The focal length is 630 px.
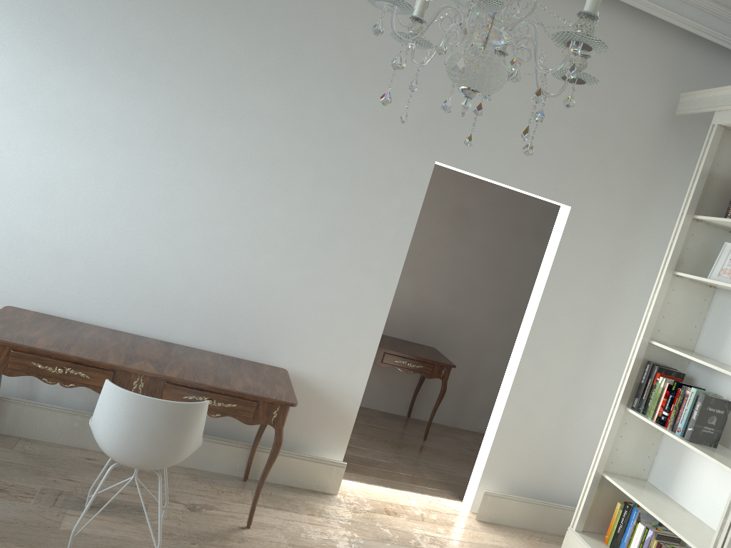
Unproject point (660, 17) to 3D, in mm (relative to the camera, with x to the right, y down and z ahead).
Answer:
(1695, -1474, 3635)

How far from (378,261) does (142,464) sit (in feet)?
5.52

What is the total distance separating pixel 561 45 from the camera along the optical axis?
1415mm

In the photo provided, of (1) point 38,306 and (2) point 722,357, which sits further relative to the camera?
(2) point 722,357

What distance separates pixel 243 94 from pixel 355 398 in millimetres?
1806

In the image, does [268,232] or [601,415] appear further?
[601,415]

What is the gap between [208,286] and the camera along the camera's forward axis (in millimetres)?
3415

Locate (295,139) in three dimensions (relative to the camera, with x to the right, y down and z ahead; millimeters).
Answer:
(-373, -721, 3390)

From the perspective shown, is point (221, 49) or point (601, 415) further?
point (601, 415)

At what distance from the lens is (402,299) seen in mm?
5389

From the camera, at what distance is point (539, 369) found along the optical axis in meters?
3.94

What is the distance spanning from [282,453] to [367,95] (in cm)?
204

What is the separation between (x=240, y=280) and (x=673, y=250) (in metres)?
2.40

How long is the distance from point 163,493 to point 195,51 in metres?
2.22

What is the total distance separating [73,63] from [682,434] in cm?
358

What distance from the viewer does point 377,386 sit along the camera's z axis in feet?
17.9

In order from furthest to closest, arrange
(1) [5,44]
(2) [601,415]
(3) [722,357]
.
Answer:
(2) [601,415] → (3) [722,357] → (1) [5,44]

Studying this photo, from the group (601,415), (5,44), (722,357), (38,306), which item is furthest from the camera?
(601,415)

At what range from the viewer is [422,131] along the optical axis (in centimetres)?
353

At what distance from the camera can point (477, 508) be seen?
4004mm

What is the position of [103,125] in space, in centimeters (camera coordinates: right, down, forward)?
(-131, -74, 317)

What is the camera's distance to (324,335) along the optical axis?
360cm

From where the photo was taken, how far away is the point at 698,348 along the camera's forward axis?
12.0ft
